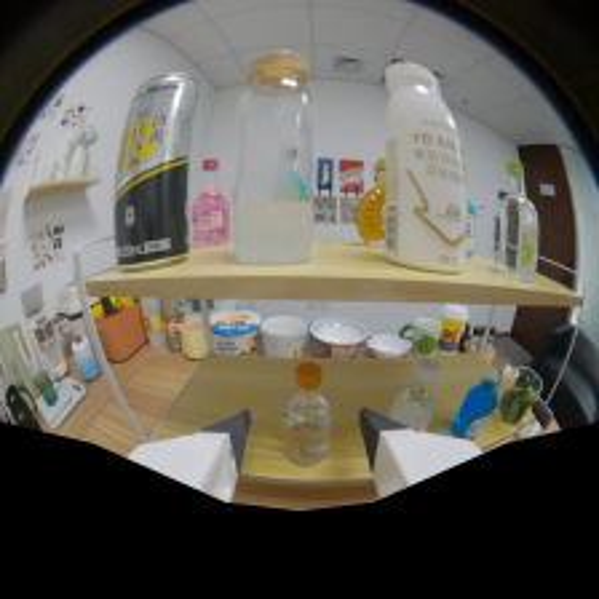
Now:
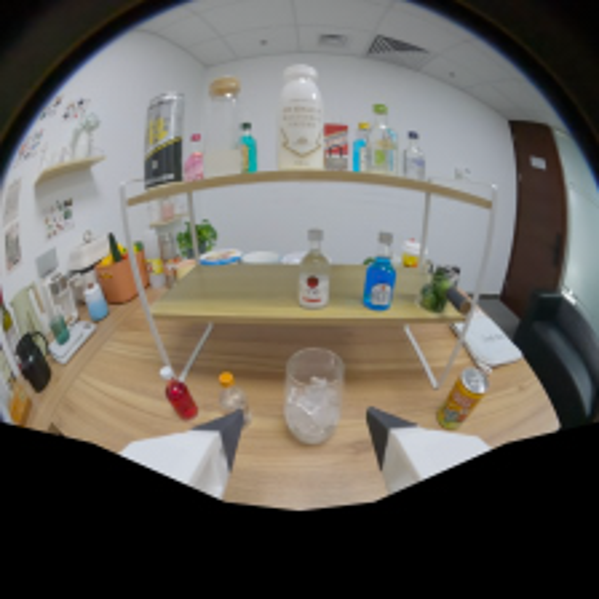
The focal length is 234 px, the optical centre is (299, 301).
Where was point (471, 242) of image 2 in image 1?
hidden
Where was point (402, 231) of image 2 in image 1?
hidden
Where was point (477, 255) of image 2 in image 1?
hidden
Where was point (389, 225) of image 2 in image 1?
hidden
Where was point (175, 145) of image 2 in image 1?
[173, 174]
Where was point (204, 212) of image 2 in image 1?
hidden
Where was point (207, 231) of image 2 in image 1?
hidden
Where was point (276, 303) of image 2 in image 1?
[346, 448]
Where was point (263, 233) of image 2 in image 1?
hidden
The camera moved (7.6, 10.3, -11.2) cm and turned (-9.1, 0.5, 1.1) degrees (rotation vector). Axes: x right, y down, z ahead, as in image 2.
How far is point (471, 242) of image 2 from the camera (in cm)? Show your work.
In image 1: hidden, so can't triangulate
Estimated depth ~ 195.2 cm
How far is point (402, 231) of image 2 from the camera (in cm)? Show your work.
In image 1: hidden, so can't triangulate
Estimated depth ~ 197.5 cm
